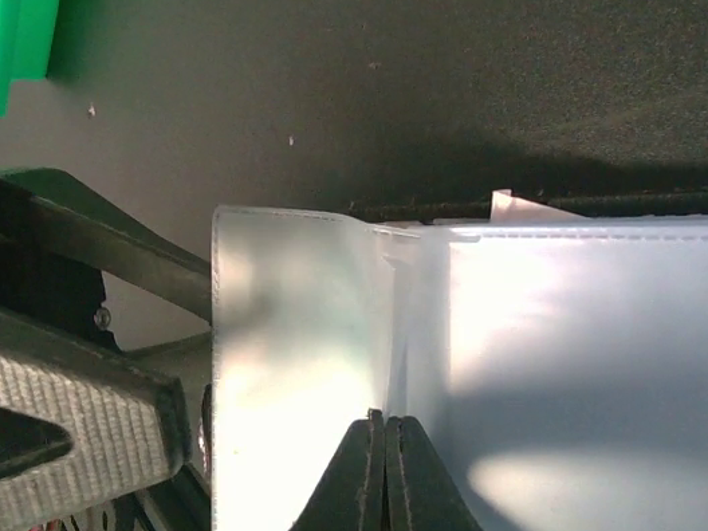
Between pixel 613,212 and pixel 161,196, the one lying at greater depth is pixel 161,196.
The depth of pixel 126,2 is 0.221 m.
In this image, the depth of pixel 303,457 is roughly 0.113 m.
Pixel 613,212 and pixel 161,196 are 0.174 m apart.
The distance separating pixel 600,467 and pixel 520,106 is roughly 0.065 m.
The 3D distance between pixel 303,457 and pixel 126,2 comes to 0.205 m.
The range from the camera to pixel 520,106 is 0.099 m.
The scene depth at pixel 600,467 is 0.081 m.
